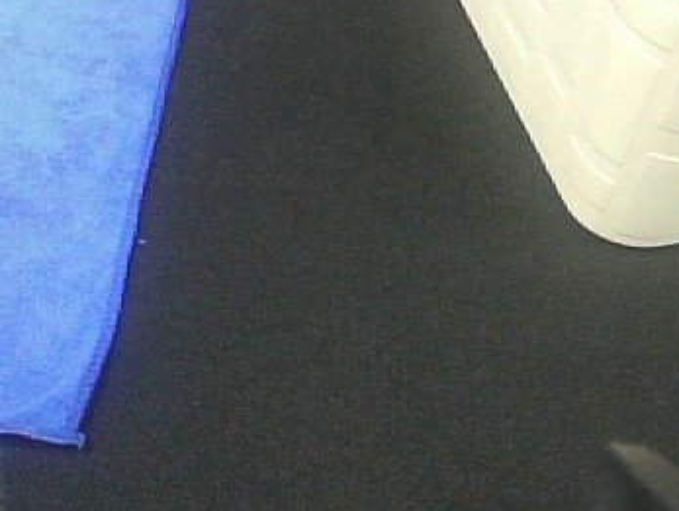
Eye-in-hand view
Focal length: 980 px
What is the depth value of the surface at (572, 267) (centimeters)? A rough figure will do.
Roughly 45 centimeters
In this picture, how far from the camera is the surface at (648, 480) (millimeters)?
Roughly 107 millimeters
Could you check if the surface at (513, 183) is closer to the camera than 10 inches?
No
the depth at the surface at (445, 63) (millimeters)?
Roughly 529 millimeters
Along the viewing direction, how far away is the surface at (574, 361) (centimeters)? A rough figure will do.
Roughly 41 centimeters
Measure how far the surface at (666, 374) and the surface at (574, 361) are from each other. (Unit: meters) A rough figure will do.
Roughly 0.04 meters
